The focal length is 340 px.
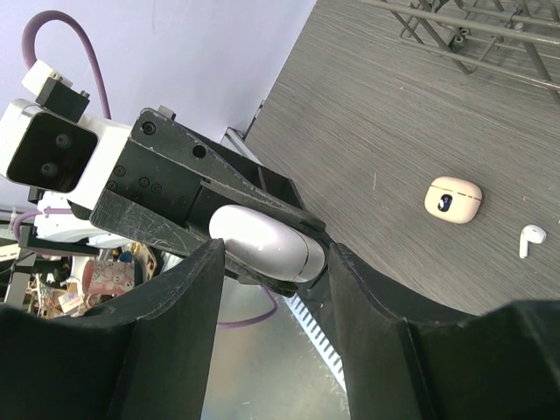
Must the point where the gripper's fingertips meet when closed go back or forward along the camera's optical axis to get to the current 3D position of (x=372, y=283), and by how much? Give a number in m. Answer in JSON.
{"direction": "back", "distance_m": 0.054}

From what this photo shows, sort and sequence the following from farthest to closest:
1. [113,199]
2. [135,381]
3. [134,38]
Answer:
1. [134,38]
2. [113,199]
3. [135,381]

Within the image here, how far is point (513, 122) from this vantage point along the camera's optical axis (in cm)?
33.6

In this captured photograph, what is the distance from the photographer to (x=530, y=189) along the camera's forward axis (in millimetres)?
316

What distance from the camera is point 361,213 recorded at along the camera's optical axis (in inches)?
17.78

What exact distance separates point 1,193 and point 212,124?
1.312 feet

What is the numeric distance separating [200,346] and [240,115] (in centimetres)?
67.5

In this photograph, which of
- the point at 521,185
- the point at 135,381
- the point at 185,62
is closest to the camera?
the point at 135,381

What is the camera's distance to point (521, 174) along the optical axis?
0.324m

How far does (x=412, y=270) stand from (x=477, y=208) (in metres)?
0.098

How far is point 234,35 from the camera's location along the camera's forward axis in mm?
630

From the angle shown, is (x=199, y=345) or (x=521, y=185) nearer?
(x=199, y=345)

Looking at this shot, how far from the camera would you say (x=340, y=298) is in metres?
0.117

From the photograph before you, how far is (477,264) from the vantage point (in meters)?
0.340

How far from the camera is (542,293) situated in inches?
11.74

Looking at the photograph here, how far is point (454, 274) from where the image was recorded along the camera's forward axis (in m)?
0.354

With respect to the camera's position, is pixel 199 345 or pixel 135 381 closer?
pixel 135 381

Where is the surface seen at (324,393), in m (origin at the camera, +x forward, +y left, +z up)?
(0.449, -0.056, -0.242)

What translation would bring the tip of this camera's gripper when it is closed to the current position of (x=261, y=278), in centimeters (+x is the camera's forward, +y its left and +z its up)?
(1.5, 0.7, -1.5)

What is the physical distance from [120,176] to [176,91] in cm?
49.4

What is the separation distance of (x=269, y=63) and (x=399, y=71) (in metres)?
0.330

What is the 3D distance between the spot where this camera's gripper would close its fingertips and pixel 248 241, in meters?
0.013

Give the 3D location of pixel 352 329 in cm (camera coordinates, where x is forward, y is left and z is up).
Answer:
(9.8, -2.0, -3.5)

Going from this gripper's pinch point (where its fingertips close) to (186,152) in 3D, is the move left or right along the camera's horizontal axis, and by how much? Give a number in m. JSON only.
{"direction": "left", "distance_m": 0.050}

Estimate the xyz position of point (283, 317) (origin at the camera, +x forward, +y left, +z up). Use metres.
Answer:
(0.526, -0.004, -0.165)

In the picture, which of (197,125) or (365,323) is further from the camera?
(197,125)
